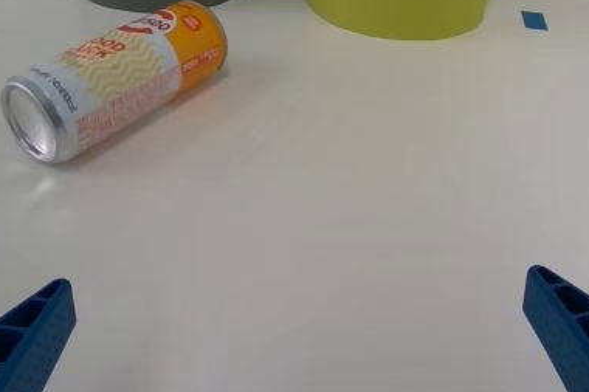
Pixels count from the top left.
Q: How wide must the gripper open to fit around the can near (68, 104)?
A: Best guess: 51 mm.
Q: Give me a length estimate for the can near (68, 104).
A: About 141 mm.
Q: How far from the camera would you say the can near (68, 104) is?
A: The can near (68, 104) sits about 308 mm away.
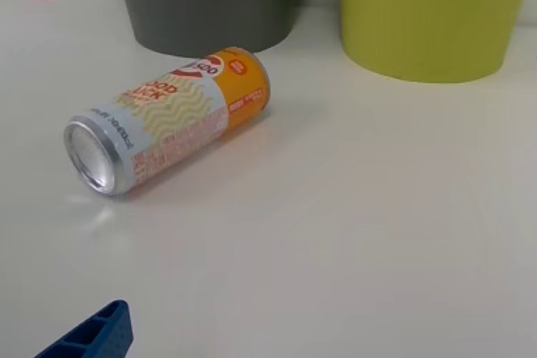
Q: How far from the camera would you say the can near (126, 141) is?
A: The can near (126, 141) sits about 308 mm away.
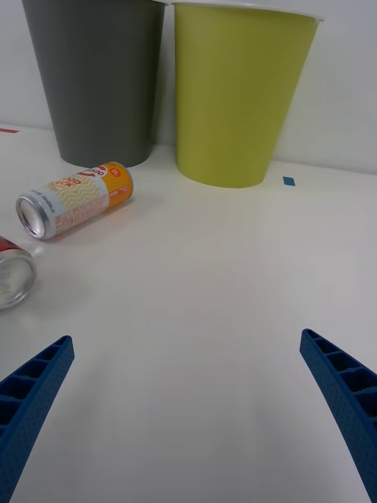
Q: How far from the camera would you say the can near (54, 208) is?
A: The can near (54, 208) sits about 312 mm away.
